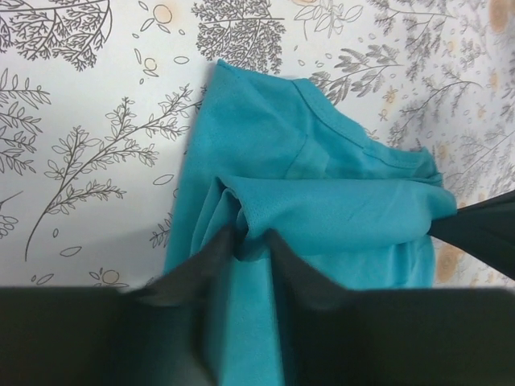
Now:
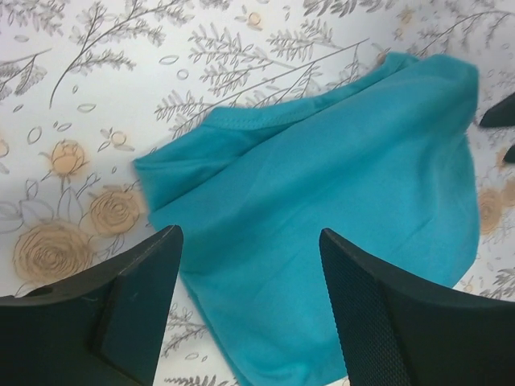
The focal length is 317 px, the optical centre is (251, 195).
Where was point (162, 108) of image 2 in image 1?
[158, 233]
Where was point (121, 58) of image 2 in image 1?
[109, 187]
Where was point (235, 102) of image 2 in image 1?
hidden
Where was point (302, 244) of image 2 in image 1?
hidden
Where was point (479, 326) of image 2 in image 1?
on the gripper
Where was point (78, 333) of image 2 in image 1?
on the gripper
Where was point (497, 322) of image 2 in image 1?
on the gripper
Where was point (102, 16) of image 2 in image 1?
[84, 142]
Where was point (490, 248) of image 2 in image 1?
hidden
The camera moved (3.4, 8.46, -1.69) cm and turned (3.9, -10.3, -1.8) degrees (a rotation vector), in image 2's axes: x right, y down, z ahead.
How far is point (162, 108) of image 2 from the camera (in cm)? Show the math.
In image 1: (158, 233)
Lens distortion: small
Corrected for the turn = (158, 233) rotated by (-3.9, 10.3, 1.8) degrees = (215, 251)
Disparity in y = 251 - 108 = 143 px
Pixels from centre = 251 - 195 = 56 px
Depth = (focal length * move down - pixels from centre * move ahead) / disparity = (317 * 8.46 - 56 * (-1.69)) / 143 = (2681.82 - (-94.64)) / 143 = 2776.46 / 143 = 19.4 cm
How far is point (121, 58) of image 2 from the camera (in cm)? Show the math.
In image 1: (109, 187)
Lens distortion: small
Corrected for the turn = (109, 187) rotated by (-3.9, 10.3, 1.8) degrees = (173, 205)
Disparity in y = 205 - 58 = 147 px
Pixels from centre = 205 - 195 = 10 px
Depth = (focal length * move down - pixels from centre * move ahead) / disparity = (317 * 8.46 - 10 * (-1.69)) / 147 = (2681.82 - (-16.9)) / 147 = 2698.72 / 147 = 18.4 cm
